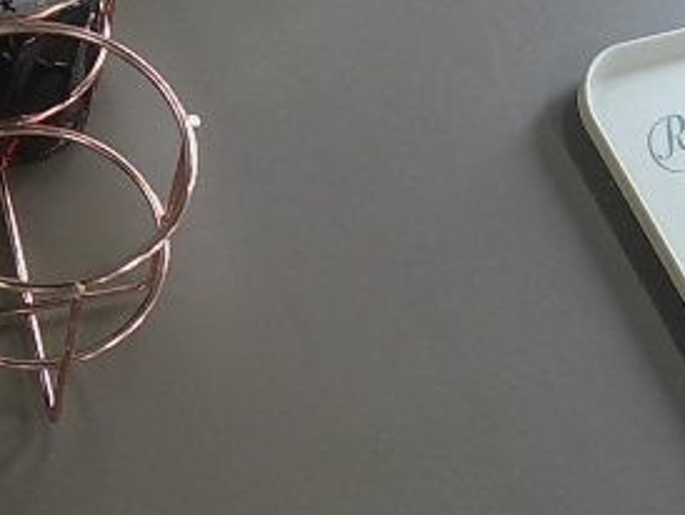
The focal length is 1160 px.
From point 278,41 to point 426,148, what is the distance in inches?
3.10

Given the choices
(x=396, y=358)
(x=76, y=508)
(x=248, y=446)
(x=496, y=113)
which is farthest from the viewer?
(x=496, y=113)

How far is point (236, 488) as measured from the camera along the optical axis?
41.0 cm

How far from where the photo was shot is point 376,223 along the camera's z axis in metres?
0.474

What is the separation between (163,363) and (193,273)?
0.039m

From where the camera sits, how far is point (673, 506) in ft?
1.494

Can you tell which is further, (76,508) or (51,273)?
(51,273)

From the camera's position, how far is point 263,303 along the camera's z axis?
1.456ft

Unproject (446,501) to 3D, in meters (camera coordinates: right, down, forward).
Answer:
(0.037, 0.089, 0.430)

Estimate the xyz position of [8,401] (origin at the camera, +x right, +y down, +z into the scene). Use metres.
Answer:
(-0.117, 0.050, 0.399)

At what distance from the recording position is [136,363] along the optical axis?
0.419 metres

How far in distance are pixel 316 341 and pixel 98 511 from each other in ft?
0.343

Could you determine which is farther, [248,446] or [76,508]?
[248,446]

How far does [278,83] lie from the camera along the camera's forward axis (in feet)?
1.611

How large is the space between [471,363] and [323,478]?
0.255ft

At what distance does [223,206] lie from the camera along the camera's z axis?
1.502 ft

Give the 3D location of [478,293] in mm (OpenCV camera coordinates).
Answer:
(54, 14, 473)

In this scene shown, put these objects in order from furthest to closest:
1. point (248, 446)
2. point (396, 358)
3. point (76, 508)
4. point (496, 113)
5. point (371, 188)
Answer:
point (496, 113), point (371, 188), point (396, 358), point (248, 446), point (76, 508)

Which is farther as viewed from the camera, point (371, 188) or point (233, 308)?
point (371, 188)

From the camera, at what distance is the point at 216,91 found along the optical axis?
48.1 cm

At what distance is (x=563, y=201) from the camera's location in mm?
505

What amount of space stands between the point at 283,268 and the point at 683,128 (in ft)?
0.673

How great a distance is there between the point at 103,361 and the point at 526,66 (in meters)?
0.240
